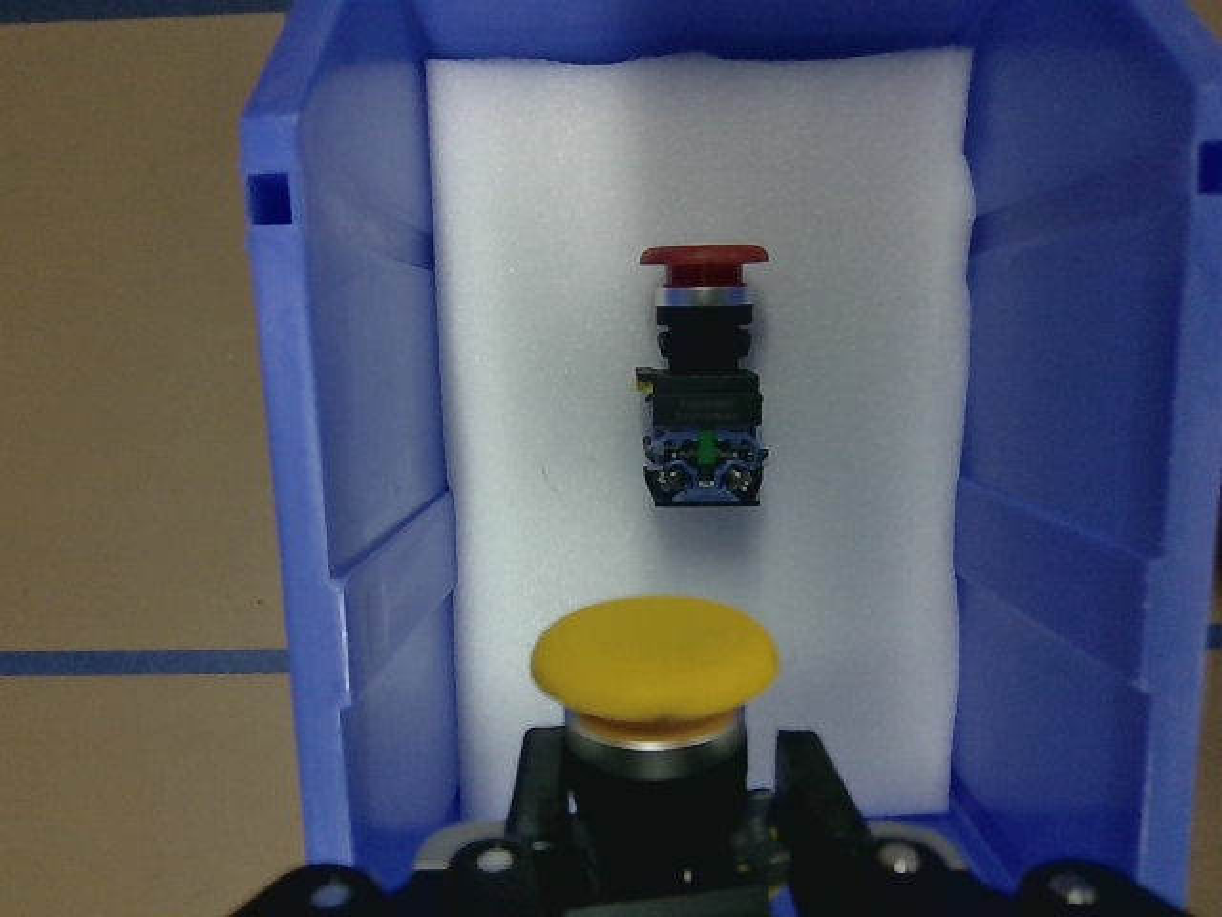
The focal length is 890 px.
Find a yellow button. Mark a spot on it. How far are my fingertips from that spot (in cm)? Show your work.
Where the fingertips would meet: at (684, 779), depth ≈ 16.0 cm
Yellow button: at (652, 658), depth ≈ 14.6 cm
Forward = object depth - fingertip depth = 14.6 - 16.0 = -1.4 cm
Right of the fingertips ≈ -0.6 cm
Down from the fingertips ≈ -2.5 cm
Straight-line distance = √(forward² + right² + down²) = √((-1.4)² + (-0.6)² + (-2.5)²) = 2.9 cm
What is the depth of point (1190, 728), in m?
0.19
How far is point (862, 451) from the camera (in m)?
0.30
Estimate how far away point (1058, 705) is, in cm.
23.4
